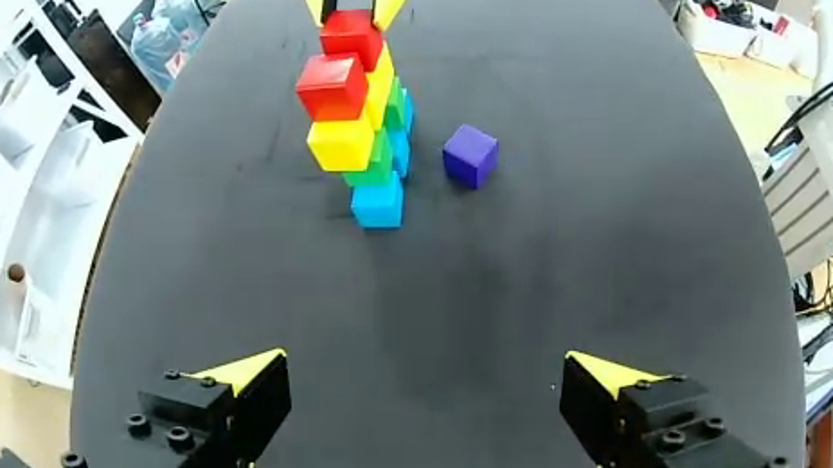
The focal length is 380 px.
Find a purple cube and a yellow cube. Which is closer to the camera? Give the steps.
Purple cube: pixel (468, 152), depth ~ 26.7 cm
Yellow cube: pixel (340, 146), depth ~ 21.3 cm
Compare the depths: 21.3 < 26.7
Closer: yellow cube
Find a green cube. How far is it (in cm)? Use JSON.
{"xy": [376, 173], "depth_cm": 24.7}
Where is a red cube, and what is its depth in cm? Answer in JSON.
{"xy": [331, 83], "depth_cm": 19.2}
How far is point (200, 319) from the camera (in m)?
0.263
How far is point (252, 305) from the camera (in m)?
0.264
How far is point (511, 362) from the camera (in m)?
0.225
